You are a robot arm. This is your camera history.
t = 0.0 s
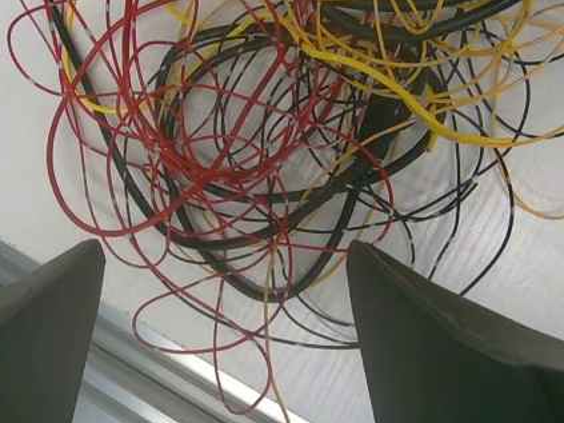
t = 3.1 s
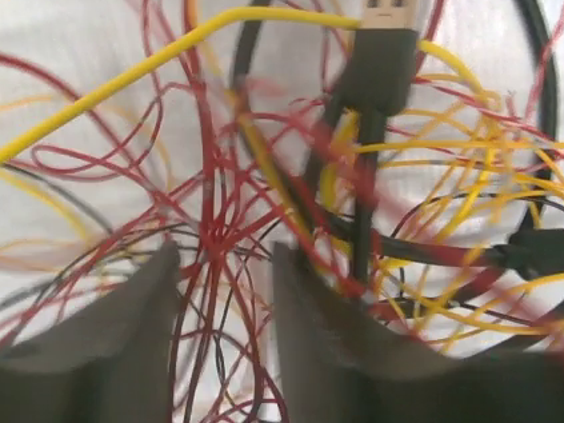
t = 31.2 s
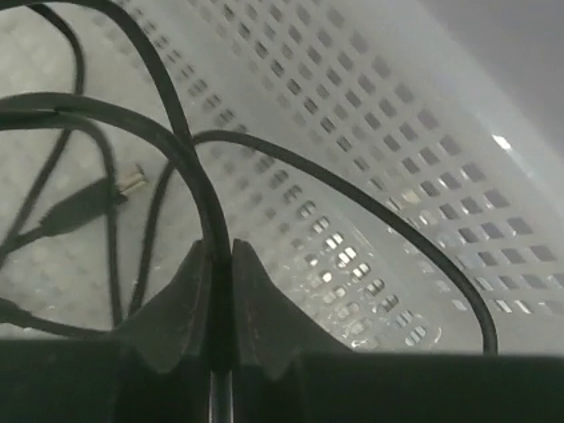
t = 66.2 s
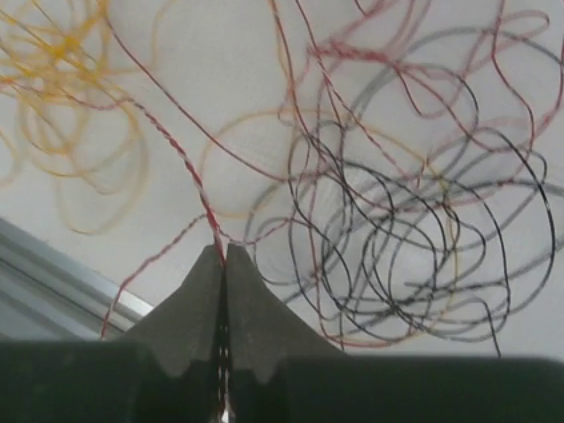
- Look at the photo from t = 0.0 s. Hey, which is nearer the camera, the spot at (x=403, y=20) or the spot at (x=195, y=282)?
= spot at (x=403, y=20)
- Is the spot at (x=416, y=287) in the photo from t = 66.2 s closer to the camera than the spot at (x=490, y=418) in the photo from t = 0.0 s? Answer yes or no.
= no
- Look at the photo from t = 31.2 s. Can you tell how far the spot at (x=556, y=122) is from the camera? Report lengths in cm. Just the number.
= 25.2
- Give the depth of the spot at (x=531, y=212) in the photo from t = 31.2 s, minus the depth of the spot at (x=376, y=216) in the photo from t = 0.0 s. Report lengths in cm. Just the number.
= -10.6
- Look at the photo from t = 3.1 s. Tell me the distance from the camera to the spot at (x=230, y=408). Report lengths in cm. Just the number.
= 26.6
